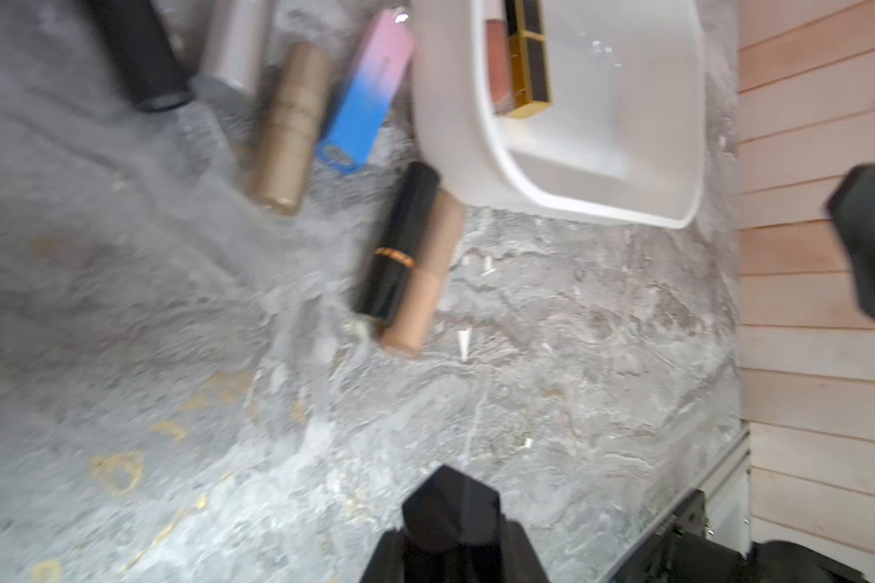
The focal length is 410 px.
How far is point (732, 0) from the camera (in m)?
0.538
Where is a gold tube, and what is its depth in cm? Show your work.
Location: (292, 126)
Edge pixels: (271, 207), (313, 44)
Apparent size = sqrt((313 - 271)^2 + (207 - 44)^2) = 168 px
Real size ≈ 6.4 cm
Depth = focal length * real size / apparent size = 410 * 6.4 / 168 = 15.6 cm
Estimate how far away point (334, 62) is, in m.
0.190
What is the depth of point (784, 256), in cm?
57.3
